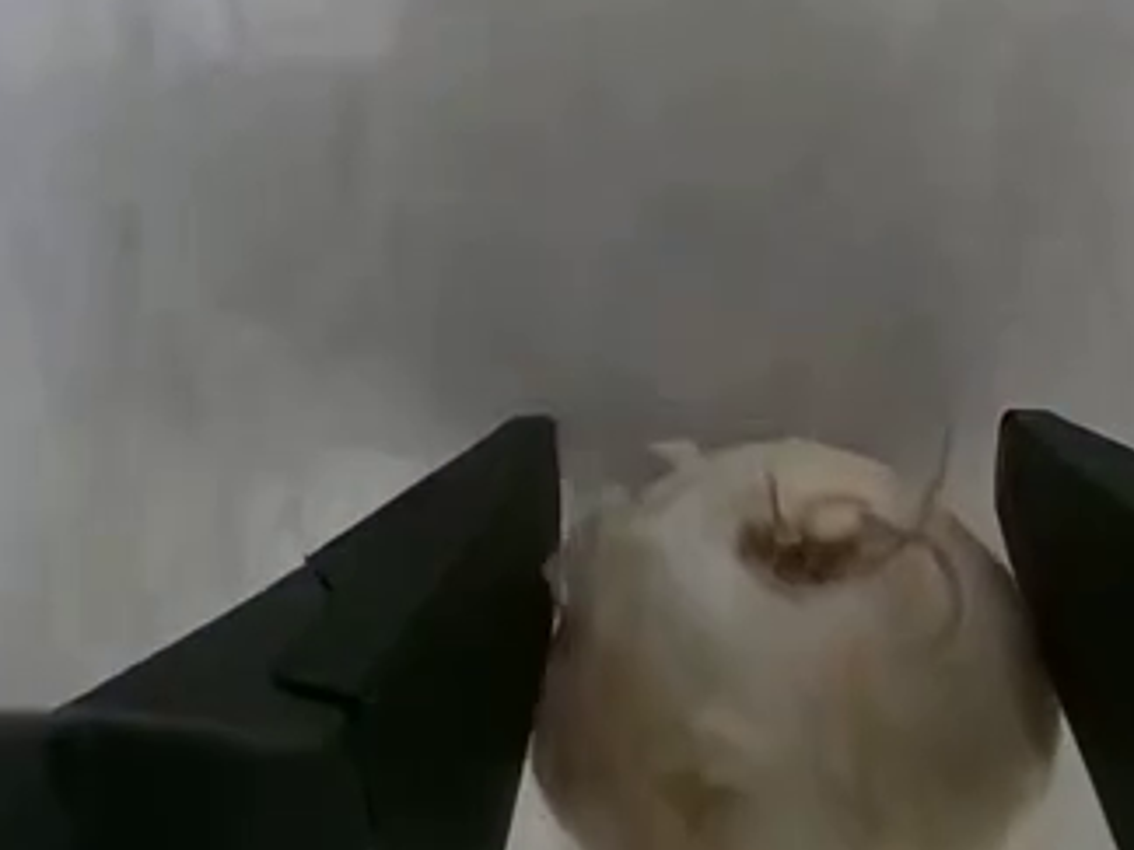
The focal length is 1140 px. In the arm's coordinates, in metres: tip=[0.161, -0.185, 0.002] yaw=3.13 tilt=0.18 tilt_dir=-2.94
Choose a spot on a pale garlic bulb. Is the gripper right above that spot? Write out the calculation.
Pale garlic bulb: pixel (796, 659)
Spot straight below the gripper: (772, 478)
Offset right in the picture: about -0.005 m, after correcting for the viewing angle (in raw pixels, the point is right of the landing spot)
Offset up in the picture: about -0.003 m
Picture right, in the arm's axes = (cos(yaw), sin(yaw)) = (cos(3.13), sin(3.13)) = (-1.000, 0.012)
Picture up, in the arm's axes = (-sin(yaw), cos(yaw)) = (-0.012, -1.000)
Move = offset right * picture right + offset up * picture up = -0.005 * (-1.000, 0.012) + (-0.003) * (-0.012, -1.000) = (0.005, 0.003) m
Goal = tip + move = (0.161, -0.185) + (0.005, 0.003) = (0.166, -0.182) m
Distance to move = sqrt(0.005^2 + 0.003^2) = 0.006 m
Lined up (within 0.02 m)? 0.006 < 0.02, so yes
